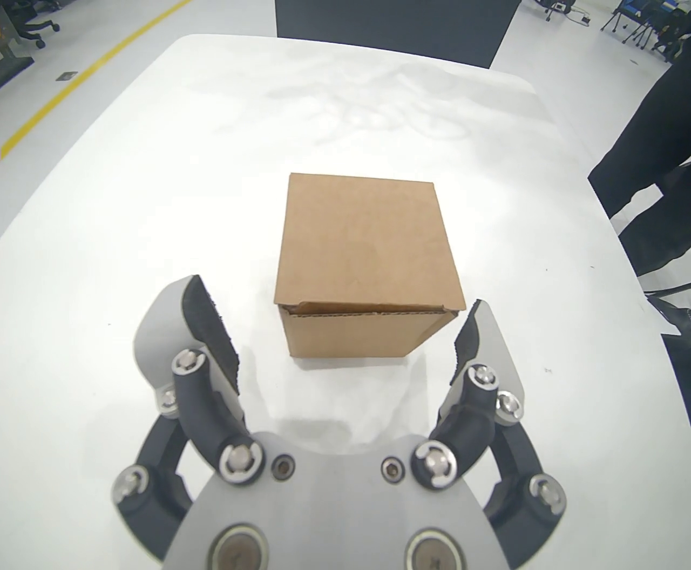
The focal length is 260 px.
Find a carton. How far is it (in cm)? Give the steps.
Location: (364, 263)
Edges: (278, 265), (455, 265)
Size in the image = 455 − 278 = 177 px
Physical size ≈ 7.6 cm
Depth = focal length × physical size ÷ size in the image = 260 × 7.6 ÷ 177 = 11.2 cm
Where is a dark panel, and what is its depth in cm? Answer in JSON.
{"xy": [389, 24], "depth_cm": 75.4}
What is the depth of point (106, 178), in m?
0.239
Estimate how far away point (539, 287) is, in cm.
21.0
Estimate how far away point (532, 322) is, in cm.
19.4
